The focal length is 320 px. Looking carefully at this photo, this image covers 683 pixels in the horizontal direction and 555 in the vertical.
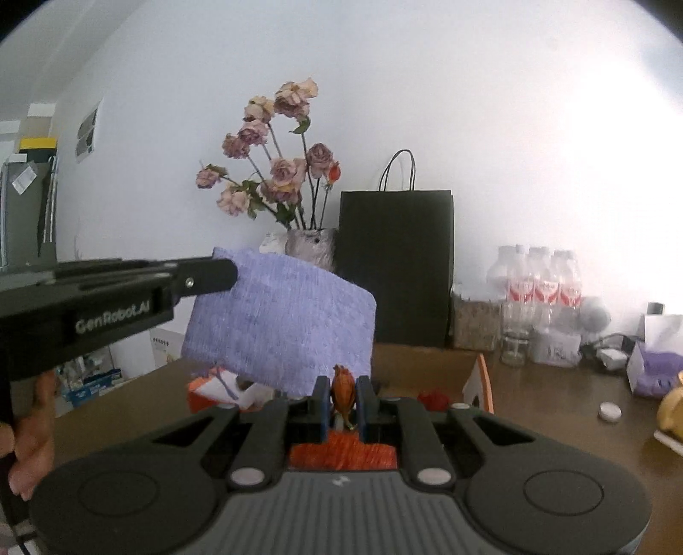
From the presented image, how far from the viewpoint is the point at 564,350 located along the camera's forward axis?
1.699ft

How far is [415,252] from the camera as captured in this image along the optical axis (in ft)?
2.072

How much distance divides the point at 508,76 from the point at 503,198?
32.5cm

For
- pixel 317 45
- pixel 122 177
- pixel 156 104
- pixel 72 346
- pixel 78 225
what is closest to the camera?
pixel 72 346

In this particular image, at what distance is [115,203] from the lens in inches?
47.64

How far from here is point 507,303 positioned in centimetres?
60.3

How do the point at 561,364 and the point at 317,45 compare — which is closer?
the point at 561,364

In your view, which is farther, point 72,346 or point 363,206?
point 363,206

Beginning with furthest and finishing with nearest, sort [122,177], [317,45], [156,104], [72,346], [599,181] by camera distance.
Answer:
[122,177]
[156,104]
[317,45]
[599,181]
[72,346]

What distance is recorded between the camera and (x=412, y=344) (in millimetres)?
673

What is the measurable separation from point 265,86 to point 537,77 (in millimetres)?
783

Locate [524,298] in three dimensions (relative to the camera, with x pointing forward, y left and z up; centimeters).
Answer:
(60.4, -39.2, 2.0)

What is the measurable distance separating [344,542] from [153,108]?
156.0cm

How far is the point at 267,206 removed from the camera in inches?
28.71

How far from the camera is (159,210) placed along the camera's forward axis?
1080 millimetres

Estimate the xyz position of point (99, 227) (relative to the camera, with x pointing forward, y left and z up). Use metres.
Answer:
(1.315, 1.322, 0.437)

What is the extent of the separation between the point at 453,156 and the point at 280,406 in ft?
2.409

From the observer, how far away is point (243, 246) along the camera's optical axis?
94.8 cm

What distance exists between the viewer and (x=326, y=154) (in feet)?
1.962

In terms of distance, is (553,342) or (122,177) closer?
(553,342)

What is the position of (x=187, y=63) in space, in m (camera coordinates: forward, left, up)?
(0.890, 0.635, 0.997)

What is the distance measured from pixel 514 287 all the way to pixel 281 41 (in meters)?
0.994

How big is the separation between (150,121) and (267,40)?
2.153ft
